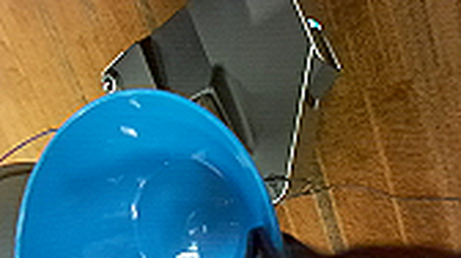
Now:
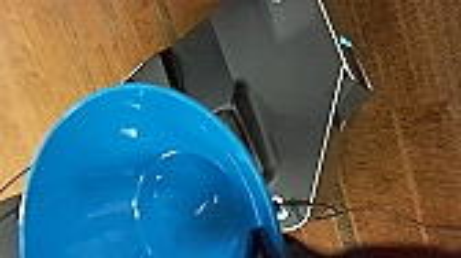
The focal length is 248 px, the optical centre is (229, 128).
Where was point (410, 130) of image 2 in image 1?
[380, 108]
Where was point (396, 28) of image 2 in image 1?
[365, 12]
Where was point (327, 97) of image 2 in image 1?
[298, 79]
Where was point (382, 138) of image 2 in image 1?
[355, 116]
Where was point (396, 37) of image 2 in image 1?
[365, 20]
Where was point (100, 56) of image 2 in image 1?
[80, 48]
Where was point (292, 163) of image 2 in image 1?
[269, 142]
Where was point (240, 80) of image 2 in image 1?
[217, 66]
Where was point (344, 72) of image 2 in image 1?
[314, 53]
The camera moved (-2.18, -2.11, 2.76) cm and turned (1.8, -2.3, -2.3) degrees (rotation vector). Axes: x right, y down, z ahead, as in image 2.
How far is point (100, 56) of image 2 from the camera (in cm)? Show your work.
Match in image 1: (80, 48)
Lens distortion: small
Without the rotation = (80, 48) rotated by (-1.8, 2.3, 2.3) degrees = (98, 53)
Parallax in y = 53 - 56 = -3 px, too small to triangulate
Depth by eye ≈ 121.6 cm
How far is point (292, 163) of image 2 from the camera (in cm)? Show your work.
Match in image 1: (269, 142)
Lens distortion: small
Without the rotation = (269, 142) rotated by (-1.8, 2.3, 2.3) degrees = (279, 152)
Parallax in x = 279 - 292 = -13 px
Pixels from centre = 279 - 229 = 50 px
Depth = (focal length × move right - pixels from centre × move ahead) / parallax = (248 × (-2.18) - 50 × 2.76) / (-13) = (-540.64 - 138) / (-13) = -678.64 / (-13) = 52.2 cm
